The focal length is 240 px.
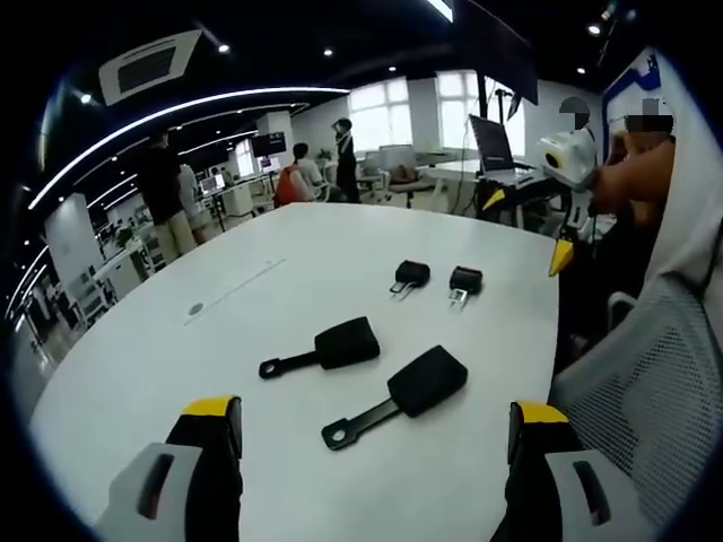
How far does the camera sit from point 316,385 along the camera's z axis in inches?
9.87

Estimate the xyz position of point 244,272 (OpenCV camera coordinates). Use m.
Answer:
(-0.302, -0.037, 0.513)

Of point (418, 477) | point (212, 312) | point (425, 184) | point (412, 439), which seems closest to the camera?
point (418, 477)

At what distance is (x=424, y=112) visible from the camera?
374.4 centimetres

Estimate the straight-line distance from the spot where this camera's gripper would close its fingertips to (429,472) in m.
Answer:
0.120

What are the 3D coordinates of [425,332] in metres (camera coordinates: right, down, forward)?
(0.071, 0.058, 0.306)

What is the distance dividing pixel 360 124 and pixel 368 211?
5157 mm

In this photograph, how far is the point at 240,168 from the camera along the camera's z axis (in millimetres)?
5418

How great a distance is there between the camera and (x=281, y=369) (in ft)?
0.879

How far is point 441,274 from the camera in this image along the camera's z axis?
16.34 inches

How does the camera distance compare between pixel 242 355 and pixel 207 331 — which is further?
pixel 207 331

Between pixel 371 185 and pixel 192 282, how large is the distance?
3.934 m

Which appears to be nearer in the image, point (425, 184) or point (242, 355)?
point (242, 355)

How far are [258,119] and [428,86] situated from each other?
424.1 cm

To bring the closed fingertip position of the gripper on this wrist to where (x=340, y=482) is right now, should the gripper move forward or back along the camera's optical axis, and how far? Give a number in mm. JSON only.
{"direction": "forward", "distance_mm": 40}

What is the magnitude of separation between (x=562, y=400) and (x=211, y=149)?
7.730 m

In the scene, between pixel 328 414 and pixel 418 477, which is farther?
pixel 328 414

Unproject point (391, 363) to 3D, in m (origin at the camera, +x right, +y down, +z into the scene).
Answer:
(0.024, 0.088, 0.270)

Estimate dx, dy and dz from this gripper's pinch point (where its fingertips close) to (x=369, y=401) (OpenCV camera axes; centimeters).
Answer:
(-0.5, 5.9, 11.4)

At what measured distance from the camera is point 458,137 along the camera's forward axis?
3.724 metres

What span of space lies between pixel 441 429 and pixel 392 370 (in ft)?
0.295

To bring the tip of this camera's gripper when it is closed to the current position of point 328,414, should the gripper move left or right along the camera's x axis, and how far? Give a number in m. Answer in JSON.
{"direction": "left", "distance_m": 0.048}

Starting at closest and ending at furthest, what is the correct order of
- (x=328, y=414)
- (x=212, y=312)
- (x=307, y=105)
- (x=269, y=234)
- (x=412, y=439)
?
(x=412, y=439) < (x=328, y=414) < (x=212, y=312) < (x=269, y=234) < (x=307, y=105)

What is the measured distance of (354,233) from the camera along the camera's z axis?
0.628m

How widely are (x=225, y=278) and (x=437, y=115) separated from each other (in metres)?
4.886

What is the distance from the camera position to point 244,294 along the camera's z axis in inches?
16.90

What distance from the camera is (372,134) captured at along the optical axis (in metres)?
4.576
